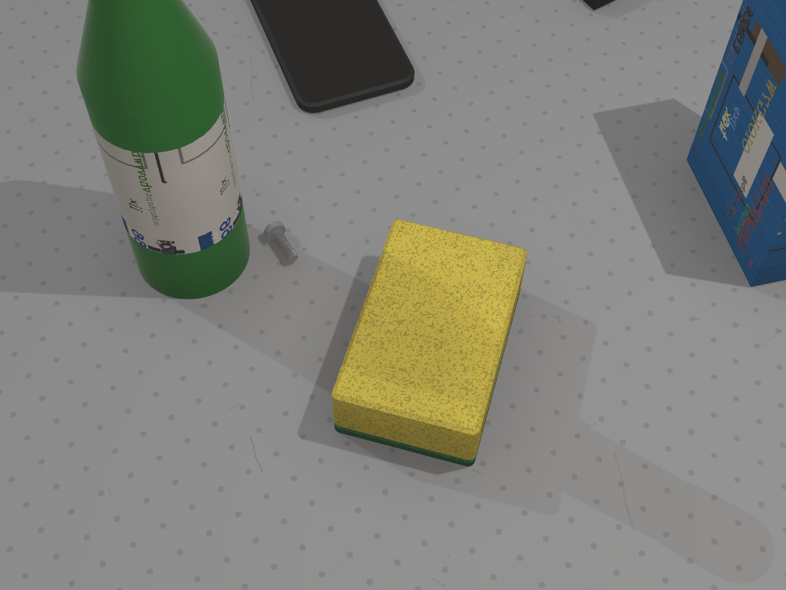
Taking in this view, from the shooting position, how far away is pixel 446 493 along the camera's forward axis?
0.512 m

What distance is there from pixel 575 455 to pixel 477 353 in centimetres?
6.9

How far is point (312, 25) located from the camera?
669mm

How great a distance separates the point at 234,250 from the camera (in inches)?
21.98

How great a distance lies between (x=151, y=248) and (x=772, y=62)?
306mm

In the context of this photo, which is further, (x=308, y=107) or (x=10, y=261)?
(x=308, y=107)

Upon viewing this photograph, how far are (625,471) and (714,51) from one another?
0.290 meters

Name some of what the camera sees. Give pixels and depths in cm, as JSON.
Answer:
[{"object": "sponge", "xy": [429, 343], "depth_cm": 51.4}]

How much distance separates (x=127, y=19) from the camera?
0.429 meters

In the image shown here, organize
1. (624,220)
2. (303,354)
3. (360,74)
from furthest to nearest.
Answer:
(360,74) > (624,220) > (303,354)

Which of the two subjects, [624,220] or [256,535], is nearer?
[256,535]

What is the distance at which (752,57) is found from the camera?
52.7 centimetres

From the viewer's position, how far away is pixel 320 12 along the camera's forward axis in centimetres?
67.6

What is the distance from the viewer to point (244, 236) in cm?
56.6

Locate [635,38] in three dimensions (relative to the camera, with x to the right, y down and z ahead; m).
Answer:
(0.149, -0.158, 0.677)

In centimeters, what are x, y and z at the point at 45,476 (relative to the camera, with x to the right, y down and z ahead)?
(-16.2, 8.5, 51.5)

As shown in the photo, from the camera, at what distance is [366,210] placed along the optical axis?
1.976 ft

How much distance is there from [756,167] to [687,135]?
0.095 metres
